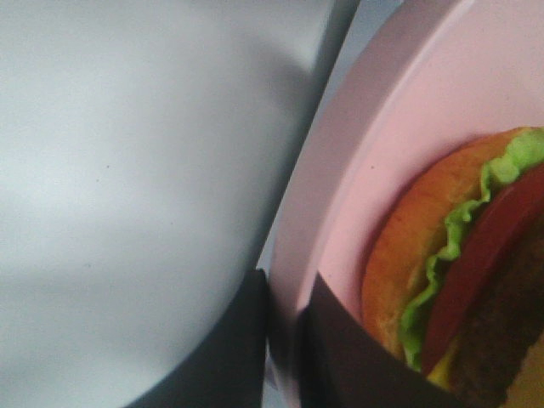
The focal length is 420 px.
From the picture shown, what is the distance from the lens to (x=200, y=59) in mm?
204

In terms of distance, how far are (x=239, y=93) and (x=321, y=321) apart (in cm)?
16.2

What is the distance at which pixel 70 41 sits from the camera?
6.35 inches

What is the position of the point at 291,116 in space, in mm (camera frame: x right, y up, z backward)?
(11, 44, -260)

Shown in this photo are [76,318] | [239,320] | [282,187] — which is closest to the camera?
[239,320]

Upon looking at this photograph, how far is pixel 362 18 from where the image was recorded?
0.26m

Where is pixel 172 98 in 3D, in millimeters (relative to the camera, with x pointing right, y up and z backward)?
(-47, 42, -199)

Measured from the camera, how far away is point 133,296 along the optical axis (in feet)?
0.69

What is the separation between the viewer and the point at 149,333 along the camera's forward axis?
22.4cm

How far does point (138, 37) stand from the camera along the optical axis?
0.18 metres

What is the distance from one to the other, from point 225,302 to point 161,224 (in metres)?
0.07

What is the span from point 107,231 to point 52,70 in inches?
2.82

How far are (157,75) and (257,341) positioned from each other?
5.53 inches

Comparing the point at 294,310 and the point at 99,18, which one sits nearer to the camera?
the point at 294,310

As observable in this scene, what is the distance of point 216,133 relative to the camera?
0.22 metres

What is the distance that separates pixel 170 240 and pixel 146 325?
47 mm

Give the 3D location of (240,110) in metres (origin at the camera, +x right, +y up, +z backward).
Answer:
(-0.018, 0.042, -0.230)

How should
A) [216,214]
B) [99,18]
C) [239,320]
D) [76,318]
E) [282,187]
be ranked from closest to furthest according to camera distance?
[239,320], [99,18], [76,318], [216,214], [282,187]

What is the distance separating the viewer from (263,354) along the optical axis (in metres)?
0.09

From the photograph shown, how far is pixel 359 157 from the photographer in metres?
0.08

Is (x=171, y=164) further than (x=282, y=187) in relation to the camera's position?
No

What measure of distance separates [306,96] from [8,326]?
194 mm

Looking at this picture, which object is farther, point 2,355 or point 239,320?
point 2,355
